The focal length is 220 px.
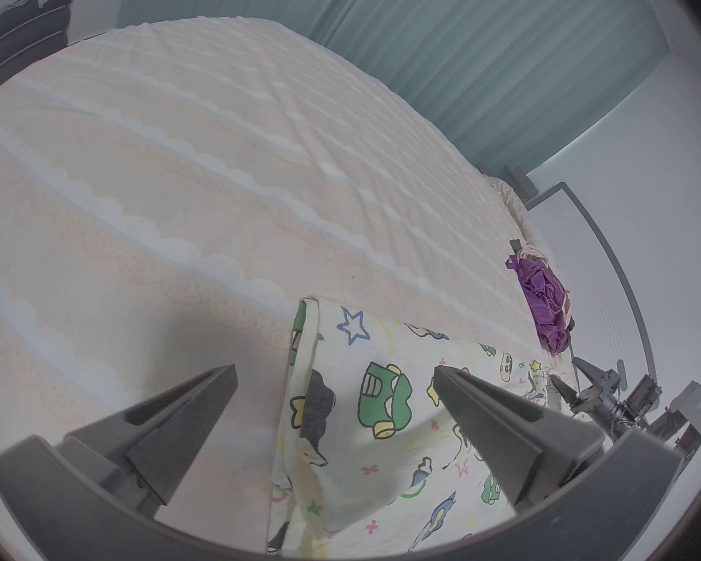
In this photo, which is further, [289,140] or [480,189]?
[480,189]

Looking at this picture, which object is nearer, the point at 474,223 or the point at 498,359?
the point at 498,359

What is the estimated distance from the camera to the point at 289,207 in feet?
0.520

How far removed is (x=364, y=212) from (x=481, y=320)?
8.41 inches

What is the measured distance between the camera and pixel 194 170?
0.121 metres

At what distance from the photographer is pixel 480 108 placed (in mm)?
1033

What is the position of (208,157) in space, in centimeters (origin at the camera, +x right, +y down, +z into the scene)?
(-10.9, -9.5, 13.2)

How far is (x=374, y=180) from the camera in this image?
0.844ft

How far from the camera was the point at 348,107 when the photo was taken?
34.4cm

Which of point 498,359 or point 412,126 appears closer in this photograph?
point 498,359

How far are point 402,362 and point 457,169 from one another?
0.759 meters

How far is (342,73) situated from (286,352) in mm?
757

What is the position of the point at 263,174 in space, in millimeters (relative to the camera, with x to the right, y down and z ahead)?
(-71, -86, 157)

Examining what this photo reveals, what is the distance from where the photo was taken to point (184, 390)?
0.195ft

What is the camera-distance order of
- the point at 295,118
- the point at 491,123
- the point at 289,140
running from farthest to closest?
the point at 491,123
the point at 295,118
the point at 289,140

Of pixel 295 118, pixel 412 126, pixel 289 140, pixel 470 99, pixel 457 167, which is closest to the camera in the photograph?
pixel 289 140

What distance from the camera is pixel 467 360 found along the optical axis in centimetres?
20.5

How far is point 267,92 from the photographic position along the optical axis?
21.6cm

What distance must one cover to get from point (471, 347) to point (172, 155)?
0.325m

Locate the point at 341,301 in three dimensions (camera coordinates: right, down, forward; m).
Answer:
(-0.006, 0.014, 0.150)

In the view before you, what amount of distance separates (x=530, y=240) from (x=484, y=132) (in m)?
0.849

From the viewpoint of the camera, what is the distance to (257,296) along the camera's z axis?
0.386 ft

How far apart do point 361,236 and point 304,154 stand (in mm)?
106
